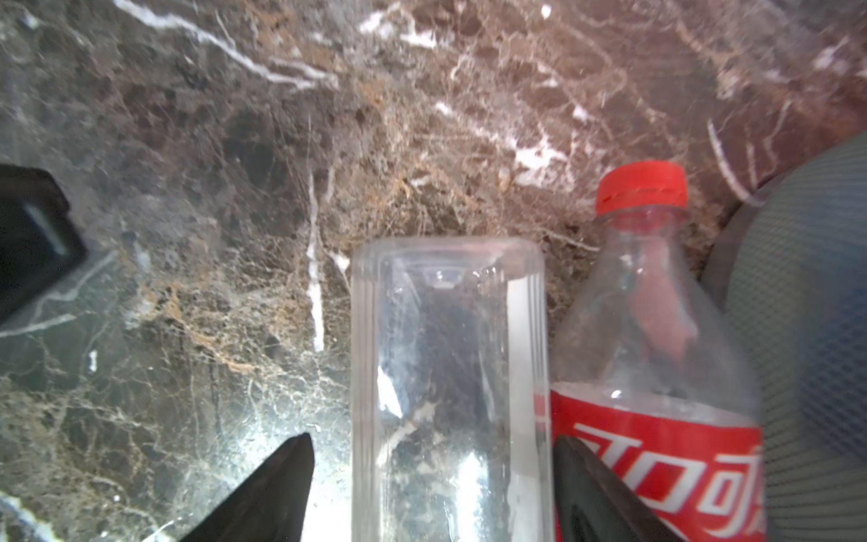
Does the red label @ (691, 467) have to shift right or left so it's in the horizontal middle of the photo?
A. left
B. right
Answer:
A.
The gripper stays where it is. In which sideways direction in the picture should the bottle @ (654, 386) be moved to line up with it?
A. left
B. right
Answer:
A.
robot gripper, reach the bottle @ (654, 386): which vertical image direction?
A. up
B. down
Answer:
A.
